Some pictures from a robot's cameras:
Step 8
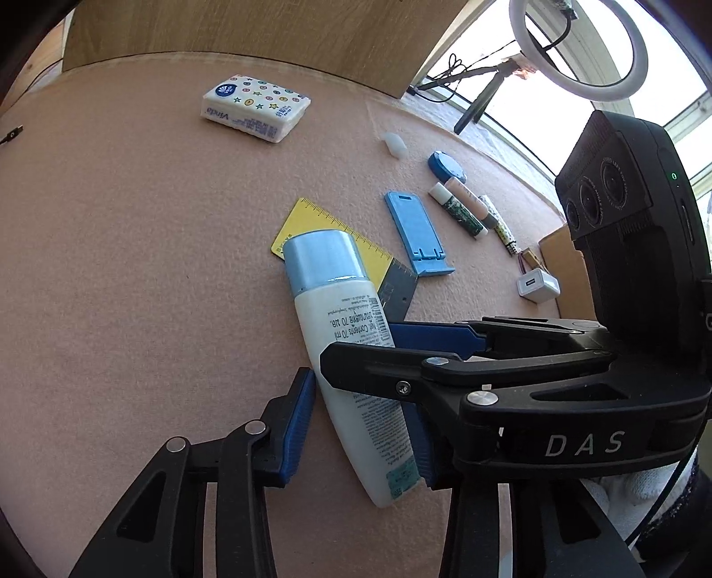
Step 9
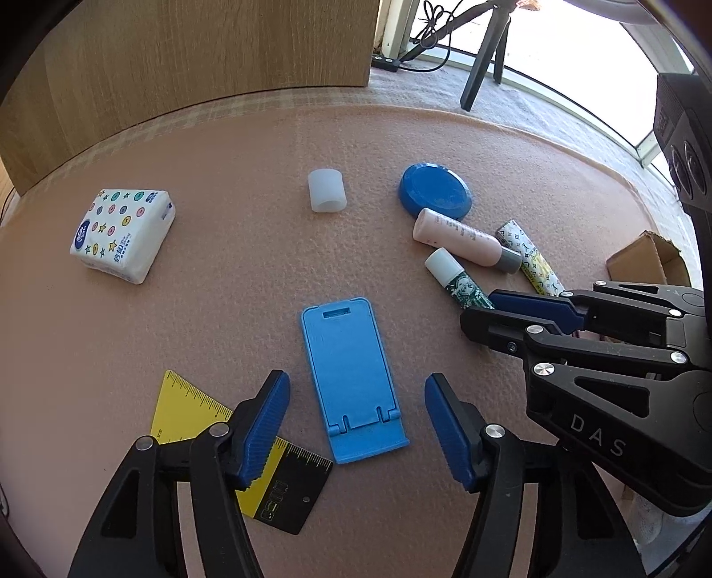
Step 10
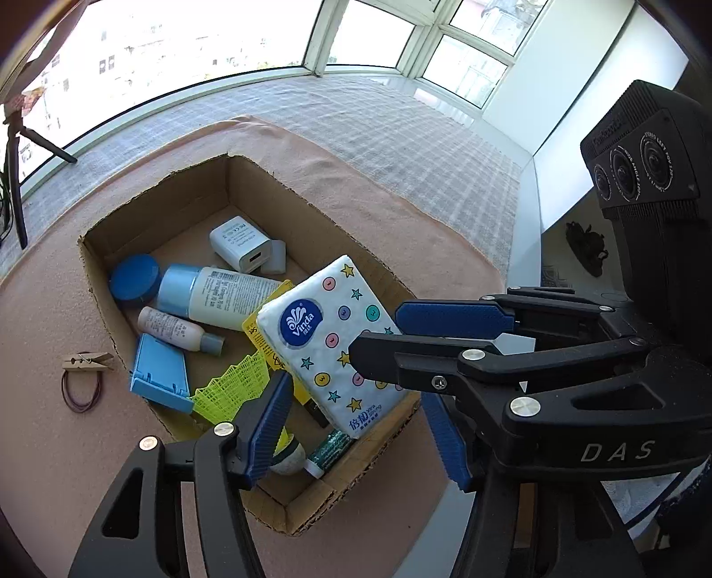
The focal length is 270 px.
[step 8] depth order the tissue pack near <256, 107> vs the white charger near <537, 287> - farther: the white charger
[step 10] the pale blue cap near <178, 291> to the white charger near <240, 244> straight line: 6 centimetres
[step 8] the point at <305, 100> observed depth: 18 centimetres
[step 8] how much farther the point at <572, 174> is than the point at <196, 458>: 3 centimetres
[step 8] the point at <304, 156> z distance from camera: 19 centimetres
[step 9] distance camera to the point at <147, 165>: 16 centimetres
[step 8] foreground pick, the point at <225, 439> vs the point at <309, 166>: the point at <225, 439>
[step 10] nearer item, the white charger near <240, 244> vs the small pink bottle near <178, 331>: the small pink bottle
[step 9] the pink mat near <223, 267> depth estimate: 14 centimetres
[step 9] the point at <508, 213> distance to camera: 18 centimetres
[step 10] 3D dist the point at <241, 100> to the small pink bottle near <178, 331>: 53 centimetres
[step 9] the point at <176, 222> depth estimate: 15 centimetres
